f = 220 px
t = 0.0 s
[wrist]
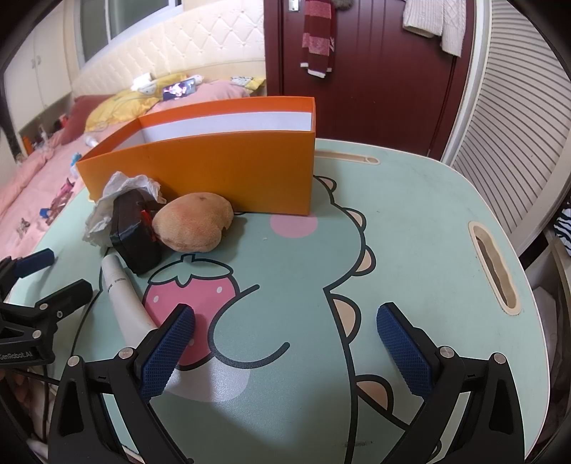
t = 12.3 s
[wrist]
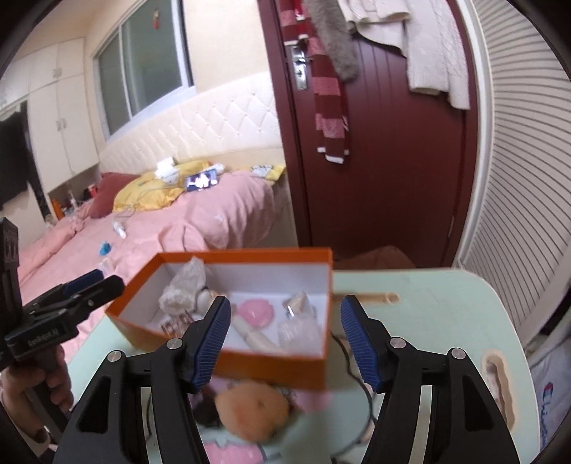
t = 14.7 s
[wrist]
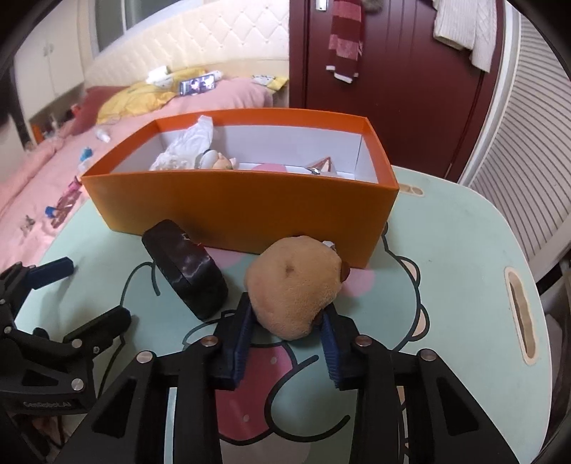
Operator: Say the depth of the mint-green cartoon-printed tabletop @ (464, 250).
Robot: ~157mm
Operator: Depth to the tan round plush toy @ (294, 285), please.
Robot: ~98mm
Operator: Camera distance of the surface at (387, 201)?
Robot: ~101mm
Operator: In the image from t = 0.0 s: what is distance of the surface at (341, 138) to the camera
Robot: ~864mm
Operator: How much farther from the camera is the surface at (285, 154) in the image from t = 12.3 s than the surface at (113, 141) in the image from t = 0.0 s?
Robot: 675mm
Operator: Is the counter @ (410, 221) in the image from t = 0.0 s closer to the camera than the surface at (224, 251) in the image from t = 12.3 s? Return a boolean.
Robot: True
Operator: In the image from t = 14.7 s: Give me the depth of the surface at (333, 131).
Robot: ~192mm
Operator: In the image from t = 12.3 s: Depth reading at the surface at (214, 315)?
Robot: ~91mm
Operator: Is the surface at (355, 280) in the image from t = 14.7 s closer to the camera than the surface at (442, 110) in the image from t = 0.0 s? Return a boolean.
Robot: True
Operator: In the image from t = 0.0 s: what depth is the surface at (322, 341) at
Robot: ~106mm
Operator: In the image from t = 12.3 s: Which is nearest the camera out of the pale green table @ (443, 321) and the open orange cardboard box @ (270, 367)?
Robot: The open orange cardboard box
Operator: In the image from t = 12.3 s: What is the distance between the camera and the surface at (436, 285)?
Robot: ~233mm
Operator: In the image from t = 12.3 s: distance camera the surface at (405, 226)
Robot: ~849mm
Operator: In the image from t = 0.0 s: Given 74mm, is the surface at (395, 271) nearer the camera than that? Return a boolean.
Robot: False
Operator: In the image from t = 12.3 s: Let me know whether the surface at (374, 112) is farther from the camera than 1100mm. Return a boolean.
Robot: False
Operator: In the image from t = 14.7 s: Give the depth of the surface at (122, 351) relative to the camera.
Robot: ~100mm
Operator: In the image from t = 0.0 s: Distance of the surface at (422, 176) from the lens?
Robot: ~220mm
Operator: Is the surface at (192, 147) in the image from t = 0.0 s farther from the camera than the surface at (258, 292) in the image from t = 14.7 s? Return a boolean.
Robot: True
